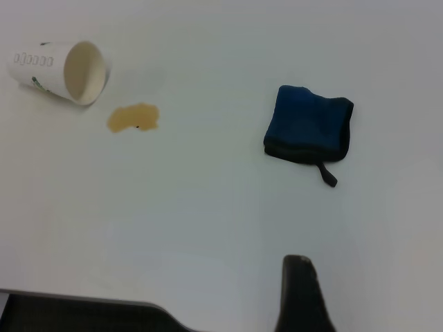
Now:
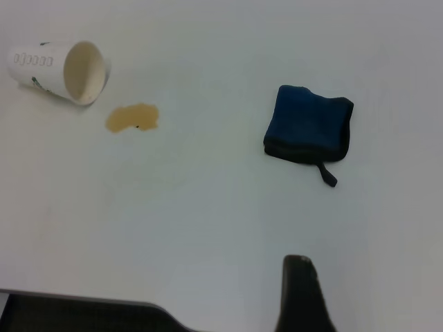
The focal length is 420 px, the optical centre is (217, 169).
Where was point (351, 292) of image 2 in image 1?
[351, 292]
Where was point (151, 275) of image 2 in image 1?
[151, 275]
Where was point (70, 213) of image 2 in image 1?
[70, 213]
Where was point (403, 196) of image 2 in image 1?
[403, 196]
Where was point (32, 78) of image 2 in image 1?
[33, 78]
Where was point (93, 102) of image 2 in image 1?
[93, 102]
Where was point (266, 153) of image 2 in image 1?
[266, 153]
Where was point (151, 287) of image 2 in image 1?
[151, 287]
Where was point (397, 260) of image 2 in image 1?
[397, 260]
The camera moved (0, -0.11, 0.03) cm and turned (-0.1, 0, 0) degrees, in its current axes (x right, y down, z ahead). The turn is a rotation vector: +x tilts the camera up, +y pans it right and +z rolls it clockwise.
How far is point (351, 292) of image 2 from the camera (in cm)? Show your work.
In image 1: (351, 292)
Lens distortion: small
With the camera's turn undone = (351, 292) rotated by (0.1, 0, 0) degrees = (351, 291)
Shift in y = 291 - 292 = -1 px, too small to triangulate
Depth ~ 44.9 cm
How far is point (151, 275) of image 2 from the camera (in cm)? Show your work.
In image 1: (151, 275)
Lens distortion: small
With the camera's turn undone = (151, 275) rotated by (0.1, 0, 0) degrees = (151, 274)
Shift in y = 274 - 275 = -1 px, too small to triangulate
Depth ~ 47.3 cm
